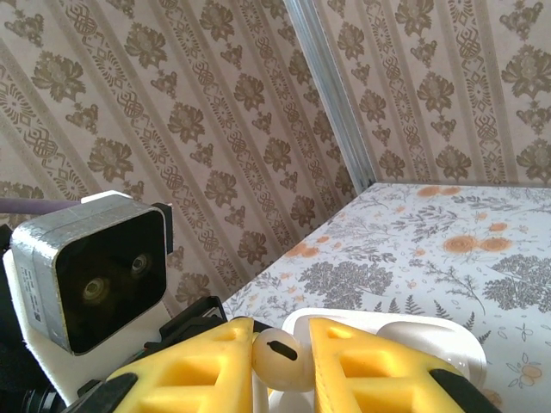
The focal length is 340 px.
Operator: What's the camera's distance to pixel column 235, row 118?
Robot: I'd estimate 644 millimeters.
Operator: What's the camera's distance to pixel column 377, row 22?
Robot: I'd estimate 597 millimeters.
Operator: What's the camera's distance to pixel column 305, row 112?
Robot: I'd estimate 728 millimeters.
Operator: What's the camera's distance to pixel column 303, row 247?
Robot: I'd estimate 631 millimeters.
Operator: What's the camera's distance to pixel column 244, row 321?
Robot: I'd estimate 88 millimeters.
Operator: What's the camera's distance to pixel column 26, row 225?
Robot: I'd estimate 99 millimeters.
Operator: Kindly provide the distance between pixel column 377, row 22 and pixel column 305, row 112.
Robot: Estimated: 217 millimeters.
Operator: i need the depth for pixel column 71, row 166
Robot: 508 millimeters or so.
